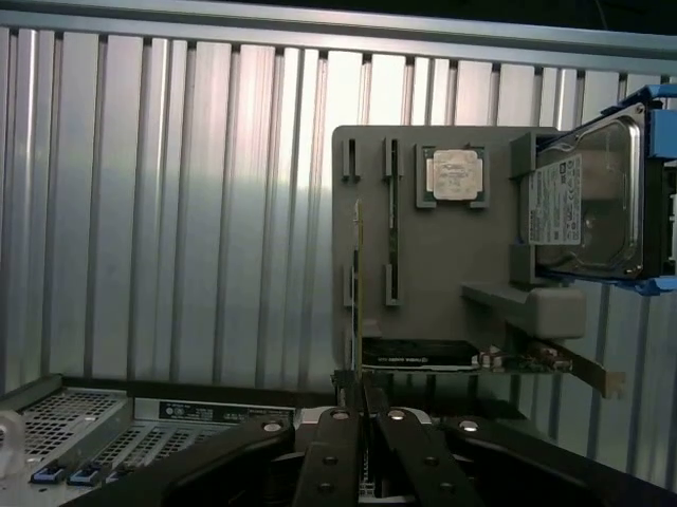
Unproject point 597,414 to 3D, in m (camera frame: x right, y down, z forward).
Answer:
(0.247, 0.149, 0.392)

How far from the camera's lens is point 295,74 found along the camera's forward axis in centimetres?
38.0

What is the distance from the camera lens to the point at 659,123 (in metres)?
0.23

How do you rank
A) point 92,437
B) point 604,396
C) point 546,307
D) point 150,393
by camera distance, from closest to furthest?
point 546,307
point 604,396
point 92,437
point 150,393

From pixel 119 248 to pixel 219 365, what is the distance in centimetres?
14.1

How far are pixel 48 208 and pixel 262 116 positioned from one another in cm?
21.4

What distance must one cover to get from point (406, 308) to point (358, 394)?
0.24m

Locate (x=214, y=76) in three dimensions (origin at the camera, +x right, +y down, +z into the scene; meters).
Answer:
(-0.112, -0.167, 0.378)

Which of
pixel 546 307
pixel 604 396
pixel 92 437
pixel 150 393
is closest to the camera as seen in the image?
pixel 546 307

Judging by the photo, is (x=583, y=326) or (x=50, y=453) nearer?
(x=583, y=326)

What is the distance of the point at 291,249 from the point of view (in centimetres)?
38.0

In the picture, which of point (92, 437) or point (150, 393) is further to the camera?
point (150, 393)

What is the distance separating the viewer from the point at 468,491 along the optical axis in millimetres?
73

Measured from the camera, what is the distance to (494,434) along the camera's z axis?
0.10 meters

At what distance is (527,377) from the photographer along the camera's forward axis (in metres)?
0.39

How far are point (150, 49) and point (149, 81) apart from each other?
3.1 cm

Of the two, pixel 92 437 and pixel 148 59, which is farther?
pixel 148 59

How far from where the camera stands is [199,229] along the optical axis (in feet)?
1.24

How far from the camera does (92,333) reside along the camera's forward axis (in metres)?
0.38

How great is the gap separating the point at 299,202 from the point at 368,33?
0.17 metres

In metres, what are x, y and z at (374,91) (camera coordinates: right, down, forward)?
(0.035, -0.154, 0.381)

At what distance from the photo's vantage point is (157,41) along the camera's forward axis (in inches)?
14.83

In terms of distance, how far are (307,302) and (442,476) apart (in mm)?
305
